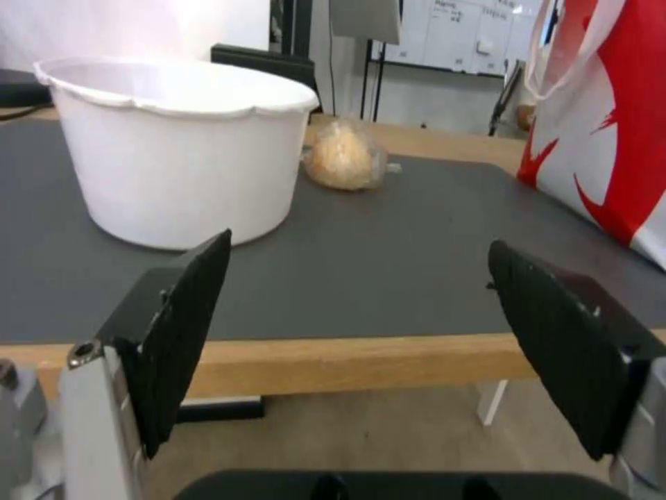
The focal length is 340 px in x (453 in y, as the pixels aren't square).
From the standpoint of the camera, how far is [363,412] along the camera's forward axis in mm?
1204

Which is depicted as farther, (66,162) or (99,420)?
(66,162)

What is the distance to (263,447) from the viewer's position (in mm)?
1060

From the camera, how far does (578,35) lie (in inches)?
16.47

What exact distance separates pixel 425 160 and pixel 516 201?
0.544ft

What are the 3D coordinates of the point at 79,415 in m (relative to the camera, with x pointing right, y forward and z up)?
(-0.049, 0.065, -0.024)

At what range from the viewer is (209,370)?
21.4cm

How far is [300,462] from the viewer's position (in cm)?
103.8

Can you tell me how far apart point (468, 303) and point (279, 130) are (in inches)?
7.54

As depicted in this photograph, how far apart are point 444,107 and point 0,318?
3385 millimetres

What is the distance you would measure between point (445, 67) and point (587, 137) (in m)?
2.792

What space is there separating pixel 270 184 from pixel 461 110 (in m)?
3.340

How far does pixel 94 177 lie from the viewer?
25.9 cm

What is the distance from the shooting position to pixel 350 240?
1.113 ft

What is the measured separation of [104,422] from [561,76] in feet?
1.817

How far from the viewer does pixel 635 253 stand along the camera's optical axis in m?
0.400

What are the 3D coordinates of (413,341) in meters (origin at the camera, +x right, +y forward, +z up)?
(0.059, 0.247, -0.050)

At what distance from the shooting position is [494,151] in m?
0.761

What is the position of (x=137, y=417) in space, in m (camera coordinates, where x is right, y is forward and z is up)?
(-0.047, 0.080, -0.030)

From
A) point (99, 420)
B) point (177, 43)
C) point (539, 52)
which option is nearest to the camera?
point (99, 420)

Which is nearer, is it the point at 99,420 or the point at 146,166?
the point at 99,420

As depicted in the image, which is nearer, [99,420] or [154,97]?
[99,420]

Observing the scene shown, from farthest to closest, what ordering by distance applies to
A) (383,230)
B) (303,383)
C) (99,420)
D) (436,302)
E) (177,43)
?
1. (177,43)
2. (383,230)
3. (436,302)
4. (303,383)
5. (99,420)
